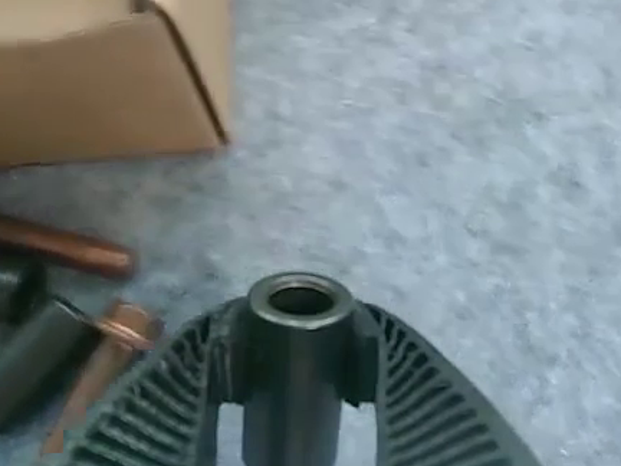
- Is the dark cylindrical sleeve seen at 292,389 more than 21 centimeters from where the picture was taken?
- No.
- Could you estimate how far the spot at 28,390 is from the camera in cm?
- 17.8 centimeters.
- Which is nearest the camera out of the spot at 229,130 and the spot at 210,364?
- The spot at 210,364.
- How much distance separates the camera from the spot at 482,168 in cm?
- 19.3 centimeters.
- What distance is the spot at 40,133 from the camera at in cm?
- 19.1 centimeters.
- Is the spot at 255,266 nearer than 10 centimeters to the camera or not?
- No.
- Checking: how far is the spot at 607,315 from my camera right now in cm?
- 17.5 centimeters.
